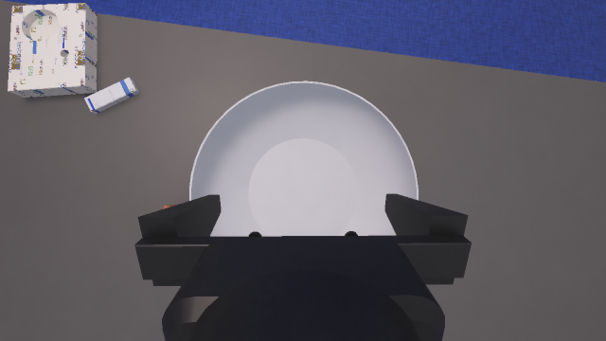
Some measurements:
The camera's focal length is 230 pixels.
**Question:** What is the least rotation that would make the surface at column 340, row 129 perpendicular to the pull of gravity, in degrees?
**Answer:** 36

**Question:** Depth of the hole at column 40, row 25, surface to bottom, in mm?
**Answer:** 9

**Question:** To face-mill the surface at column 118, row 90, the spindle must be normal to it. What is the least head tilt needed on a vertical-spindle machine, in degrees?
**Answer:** 0

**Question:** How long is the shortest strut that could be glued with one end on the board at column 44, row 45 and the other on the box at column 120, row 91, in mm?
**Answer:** 6

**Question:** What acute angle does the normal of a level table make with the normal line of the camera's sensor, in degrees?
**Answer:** 8

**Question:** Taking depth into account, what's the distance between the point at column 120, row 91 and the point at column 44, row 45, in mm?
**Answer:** 101

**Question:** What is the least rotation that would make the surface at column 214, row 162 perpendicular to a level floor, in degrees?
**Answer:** 34

